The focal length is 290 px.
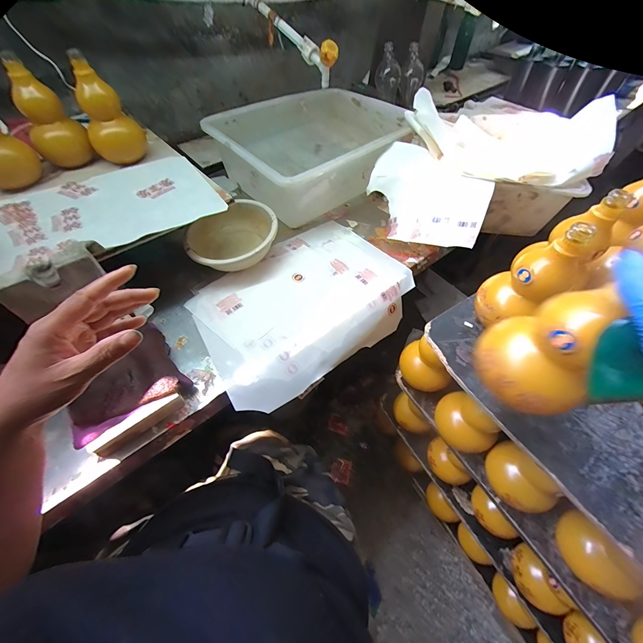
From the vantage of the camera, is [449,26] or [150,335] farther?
[449,26]

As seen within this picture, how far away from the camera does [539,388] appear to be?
0.887 ft

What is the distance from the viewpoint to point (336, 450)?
99.0 centimetres

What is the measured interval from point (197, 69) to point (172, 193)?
569 mm

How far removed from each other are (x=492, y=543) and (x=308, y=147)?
1.033m

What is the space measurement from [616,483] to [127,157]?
985 millimetres

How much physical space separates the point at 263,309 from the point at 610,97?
32.44 inches

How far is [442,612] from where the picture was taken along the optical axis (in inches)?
30.14

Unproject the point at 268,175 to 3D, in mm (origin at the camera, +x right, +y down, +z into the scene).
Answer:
(-113, -309, 614)

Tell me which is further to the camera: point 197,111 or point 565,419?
point 197,111

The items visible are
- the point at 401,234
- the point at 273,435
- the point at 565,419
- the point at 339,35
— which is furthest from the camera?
the point at 339,35

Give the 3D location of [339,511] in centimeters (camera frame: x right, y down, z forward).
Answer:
(2.7, 29.0, 44.4)

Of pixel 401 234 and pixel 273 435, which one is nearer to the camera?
pixel 273 435

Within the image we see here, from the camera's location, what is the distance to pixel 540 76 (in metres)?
0.978

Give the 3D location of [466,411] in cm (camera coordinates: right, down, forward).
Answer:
(23.5, 14.7, 47.0)

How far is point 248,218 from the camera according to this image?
0.669 m

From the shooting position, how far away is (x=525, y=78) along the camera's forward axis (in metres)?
1.016

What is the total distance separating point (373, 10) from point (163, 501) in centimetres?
151.4

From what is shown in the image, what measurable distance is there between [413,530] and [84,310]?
1.001 meters

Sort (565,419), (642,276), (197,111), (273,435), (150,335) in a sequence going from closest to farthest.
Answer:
(642,276) → (565,419) → (150,335) → (273,435) → (197,111)

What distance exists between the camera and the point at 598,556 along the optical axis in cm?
40.1

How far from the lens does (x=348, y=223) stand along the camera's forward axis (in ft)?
2.398

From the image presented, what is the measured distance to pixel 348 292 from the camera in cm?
59.3
